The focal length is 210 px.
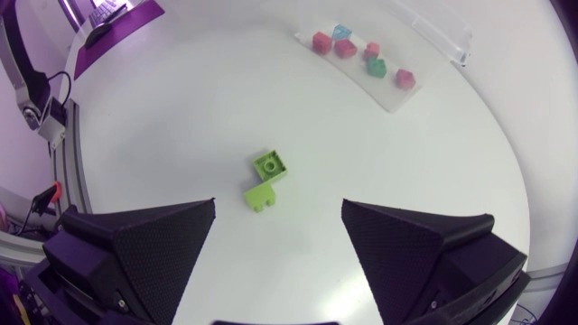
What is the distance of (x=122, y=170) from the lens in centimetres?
25.5

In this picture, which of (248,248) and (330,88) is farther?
(330,88)

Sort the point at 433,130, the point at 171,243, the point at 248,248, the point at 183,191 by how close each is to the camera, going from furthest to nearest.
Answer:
1. the point at 433,130
2. the point at 183,191
3. the point at 248,248
4. the point at 171,243

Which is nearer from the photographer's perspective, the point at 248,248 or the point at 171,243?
the point at 171,243

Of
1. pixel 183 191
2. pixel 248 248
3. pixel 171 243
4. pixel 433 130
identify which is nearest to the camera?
pixel 171 243

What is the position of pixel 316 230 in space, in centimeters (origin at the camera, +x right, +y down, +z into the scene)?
(4.4, 9.6, 23.7)

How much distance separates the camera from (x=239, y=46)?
14.02 inches

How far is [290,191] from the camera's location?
25.5 centimetres

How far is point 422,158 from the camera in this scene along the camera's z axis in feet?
0.912

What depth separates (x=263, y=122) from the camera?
0.956 ft

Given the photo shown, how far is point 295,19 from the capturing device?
400mm

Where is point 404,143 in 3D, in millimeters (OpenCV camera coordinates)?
(197, -14, 287)

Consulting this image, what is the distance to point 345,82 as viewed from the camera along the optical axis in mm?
327

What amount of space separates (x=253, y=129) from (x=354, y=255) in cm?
21.8

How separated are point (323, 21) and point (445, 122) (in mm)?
302

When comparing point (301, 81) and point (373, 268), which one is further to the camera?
point (301, 81)

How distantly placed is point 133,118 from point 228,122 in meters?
0.184

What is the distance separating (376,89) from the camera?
299mm

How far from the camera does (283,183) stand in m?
0.259

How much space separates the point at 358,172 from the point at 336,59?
7.78 inches

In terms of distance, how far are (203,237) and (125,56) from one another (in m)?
0.524

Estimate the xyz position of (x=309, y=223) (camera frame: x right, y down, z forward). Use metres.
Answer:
(0.035, 0.088, 0.240)

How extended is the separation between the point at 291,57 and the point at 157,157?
0.282 m
